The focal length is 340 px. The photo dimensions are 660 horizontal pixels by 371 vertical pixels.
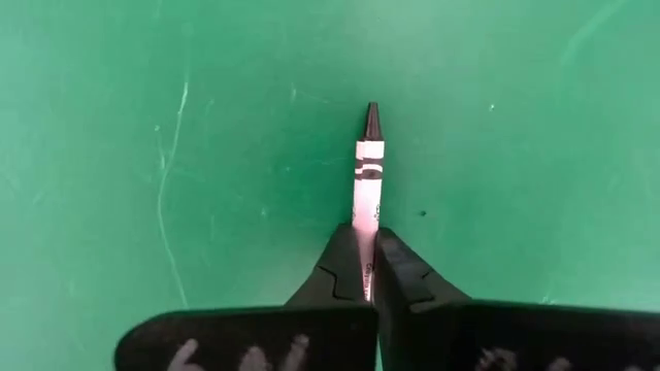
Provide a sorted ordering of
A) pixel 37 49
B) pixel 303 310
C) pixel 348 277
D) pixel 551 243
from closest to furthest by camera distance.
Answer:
pixel 303 310 < pixel 348 277 < pixel 37 49 < pixel 551 243

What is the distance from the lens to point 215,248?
104 millimetres

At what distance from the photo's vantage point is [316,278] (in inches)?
2.79

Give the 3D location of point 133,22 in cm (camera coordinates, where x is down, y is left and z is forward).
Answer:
(-4.6, 5.6, 9.2)

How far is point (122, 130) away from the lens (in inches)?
3.80

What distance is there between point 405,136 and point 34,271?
0.396 ft

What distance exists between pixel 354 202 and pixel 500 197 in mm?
47

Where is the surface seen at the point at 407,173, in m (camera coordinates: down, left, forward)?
(-0.004, -0.023, 0.105)

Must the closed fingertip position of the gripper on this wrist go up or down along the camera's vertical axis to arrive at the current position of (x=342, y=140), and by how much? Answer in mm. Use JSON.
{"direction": "up", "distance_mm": 33}

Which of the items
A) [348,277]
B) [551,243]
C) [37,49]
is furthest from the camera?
[551,243]

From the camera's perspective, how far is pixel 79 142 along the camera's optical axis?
0.315ft

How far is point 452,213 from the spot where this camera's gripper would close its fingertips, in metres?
0.029

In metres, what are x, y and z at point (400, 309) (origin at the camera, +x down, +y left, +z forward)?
(0.024, -0.013, 0.066)

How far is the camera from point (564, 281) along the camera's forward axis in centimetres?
11.5

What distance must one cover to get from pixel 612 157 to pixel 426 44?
72mm

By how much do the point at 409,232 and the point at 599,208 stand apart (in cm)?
6.5

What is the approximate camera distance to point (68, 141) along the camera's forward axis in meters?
0.096

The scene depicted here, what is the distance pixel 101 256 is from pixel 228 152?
5.1cm

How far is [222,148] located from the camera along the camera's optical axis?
0.100 meters

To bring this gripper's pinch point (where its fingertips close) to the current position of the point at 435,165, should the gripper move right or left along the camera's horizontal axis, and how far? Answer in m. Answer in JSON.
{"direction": "right", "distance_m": 0.021}

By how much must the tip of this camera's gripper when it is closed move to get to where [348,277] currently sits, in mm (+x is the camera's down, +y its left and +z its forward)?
(1, 8, -38)

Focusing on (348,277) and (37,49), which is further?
(37,49)

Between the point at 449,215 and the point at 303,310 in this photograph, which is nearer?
the point at 303,310

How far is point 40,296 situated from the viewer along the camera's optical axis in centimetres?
10.2

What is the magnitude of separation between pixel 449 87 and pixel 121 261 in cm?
11.3

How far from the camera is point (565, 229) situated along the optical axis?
0.366 feet
